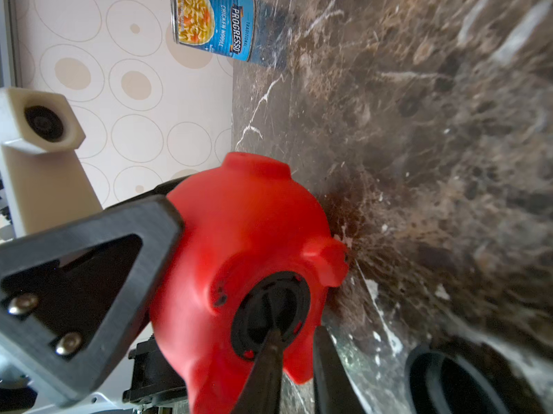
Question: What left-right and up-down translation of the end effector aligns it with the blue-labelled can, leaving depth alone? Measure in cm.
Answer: 12.6 to the left; 15.7 up

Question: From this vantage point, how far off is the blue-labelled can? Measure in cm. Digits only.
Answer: 33.4

